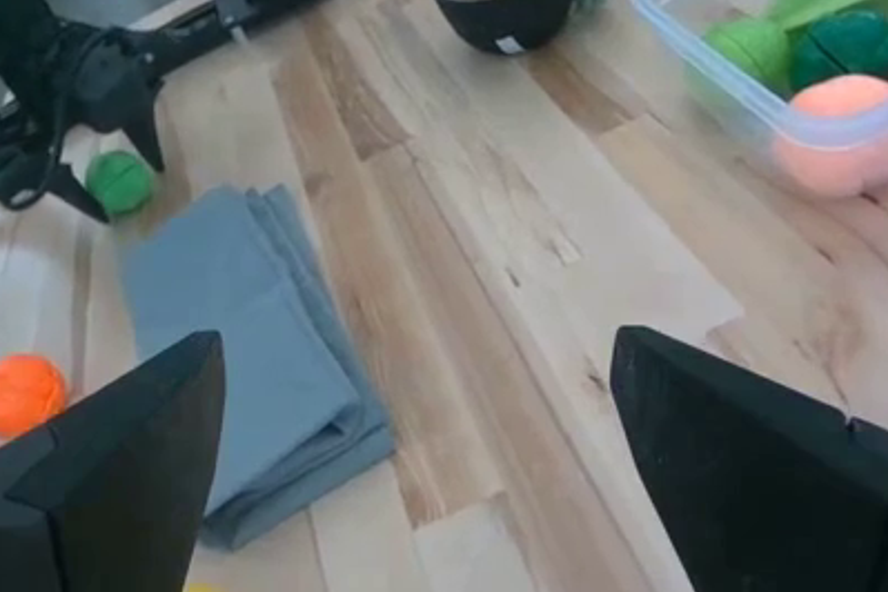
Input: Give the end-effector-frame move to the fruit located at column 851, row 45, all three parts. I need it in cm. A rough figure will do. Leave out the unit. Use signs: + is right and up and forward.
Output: 23, 2, 26
